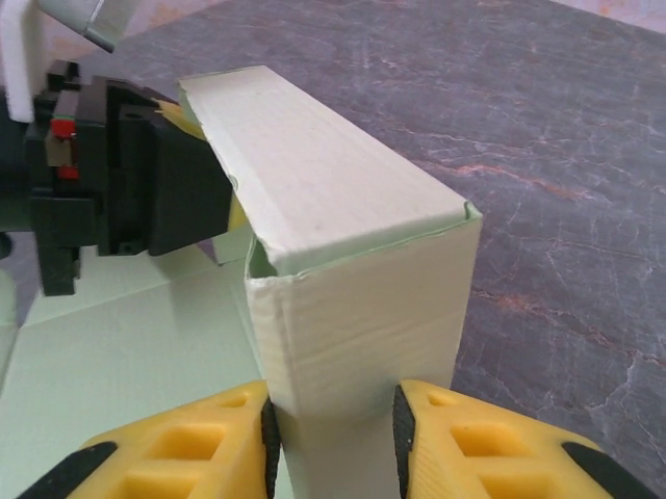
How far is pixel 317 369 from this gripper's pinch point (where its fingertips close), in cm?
2.1

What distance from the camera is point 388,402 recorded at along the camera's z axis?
0.300 feet

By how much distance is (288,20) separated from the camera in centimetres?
49.0

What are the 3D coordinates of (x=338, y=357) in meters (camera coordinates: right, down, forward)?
(0.000, 0.021, 0.077)

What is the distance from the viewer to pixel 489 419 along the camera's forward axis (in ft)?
0.23

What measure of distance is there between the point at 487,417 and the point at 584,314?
0.18 m

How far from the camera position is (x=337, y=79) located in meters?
0.39

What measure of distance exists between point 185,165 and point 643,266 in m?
0.25

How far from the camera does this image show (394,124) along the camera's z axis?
340 millimetres

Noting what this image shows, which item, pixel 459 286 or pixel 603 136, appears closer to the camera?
pixel 459 286

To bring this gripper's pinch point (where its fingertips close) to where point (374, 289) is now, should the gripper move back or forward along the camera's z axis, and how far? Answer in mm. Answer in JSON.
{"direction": "back", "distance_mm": 20}

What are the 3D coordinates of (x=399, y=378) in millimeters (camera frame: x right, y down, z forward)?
(14, 29, 89)

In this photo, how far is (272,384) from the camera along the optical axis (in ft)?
0.26

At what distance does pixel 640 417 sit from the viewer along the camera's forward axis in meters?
0.18

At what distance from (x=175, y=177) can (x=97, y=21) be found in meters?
0.06

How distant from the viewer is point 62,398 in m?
0.20

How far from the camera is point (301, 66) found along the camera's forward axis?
1.369 feet

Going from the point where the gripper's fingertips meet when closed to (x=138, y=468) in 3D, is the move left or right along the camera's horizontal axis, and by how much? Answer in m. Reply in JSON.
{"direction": "left", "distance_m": 0.029}

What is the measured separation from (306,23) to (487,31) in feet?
0.68

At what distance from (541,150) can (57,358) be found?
343mm

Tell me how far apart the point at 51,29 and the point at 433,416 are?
26.15 inches

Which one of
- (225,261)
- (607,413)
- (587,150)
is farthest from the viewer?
(587,150)

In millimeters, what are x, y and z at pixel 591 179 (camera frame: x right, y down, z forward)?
(176, -46, 279)

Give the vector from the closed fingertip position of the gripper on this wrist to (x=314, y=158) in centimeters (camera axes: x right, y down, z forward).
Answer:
(-0.6, -5.6, 0.2)

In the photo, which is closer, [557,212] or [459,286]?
[459,286]

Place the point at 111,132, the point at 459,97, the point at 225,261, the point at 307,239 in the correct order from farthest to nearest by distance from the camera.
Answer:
the point at 459,97
the point at 225,261
the point at 111,132
the point at 307,239

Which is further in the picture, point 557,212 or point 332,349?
point 557,212
